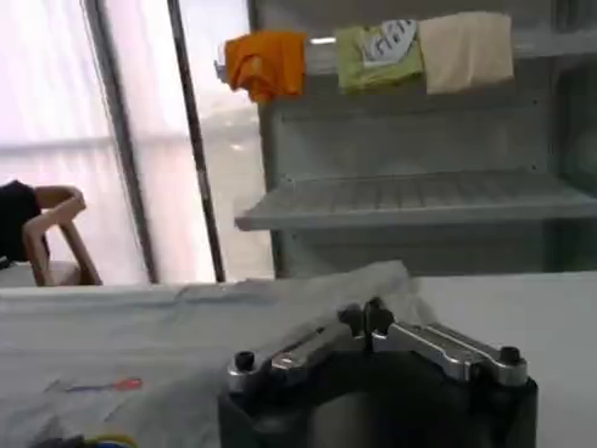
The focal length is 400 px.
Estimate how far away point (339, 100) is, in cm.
127.4
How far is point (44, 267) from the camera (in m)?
1.28
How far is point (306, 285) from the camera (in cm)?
45.4
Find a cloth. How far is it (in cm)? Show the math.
Pixel: (467, 38)
Opposite edges: (423, 57), (511, 44)
Span in pixels = sqrt((511 - 423)^2 + (57 - 44)^2) = 89 px
True span ≈ 18.8 cm
Depth = focal length * true span / span in pixels = 400 * 18.8 / 89 = 84.5 cm
